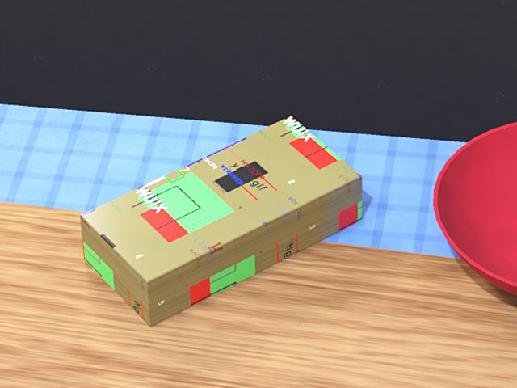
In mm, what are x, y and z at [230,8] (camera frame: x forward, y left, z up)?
(1796, 23, 154)

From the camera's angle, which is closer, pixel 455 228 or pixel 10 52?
pixel 455 228

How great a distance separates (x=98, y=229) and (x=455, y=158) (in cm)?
25.9

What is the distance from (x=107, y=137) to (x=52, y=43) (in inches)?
9.36

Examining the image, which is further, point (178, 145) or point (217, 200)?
point (178, 145)

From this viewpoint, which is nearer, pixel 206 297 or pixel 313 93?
pixel 206 297

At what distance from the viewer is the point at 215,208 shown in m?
1.506

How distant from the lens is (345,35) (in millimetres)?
1796

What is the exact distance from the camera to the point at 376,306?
149.1cm

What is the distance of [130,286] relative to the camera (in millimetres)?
1480

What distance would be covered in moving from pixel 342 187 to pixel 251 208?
0.069 meters

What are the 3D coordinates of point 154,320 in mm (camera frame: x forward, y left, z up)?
(1479, 71, -86)

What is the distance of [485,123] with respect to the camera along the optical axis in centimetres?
183.4

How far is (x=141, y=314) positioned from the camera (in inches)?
58.40

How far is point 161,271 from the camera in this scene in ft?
4.789

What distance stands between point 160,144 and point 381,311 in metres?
0.243

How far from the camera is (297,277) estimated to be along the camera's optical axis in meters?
1.515

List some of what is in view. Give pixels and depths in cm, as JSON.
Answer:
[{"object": "box", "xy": [220, 219], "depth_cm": 149.8}]
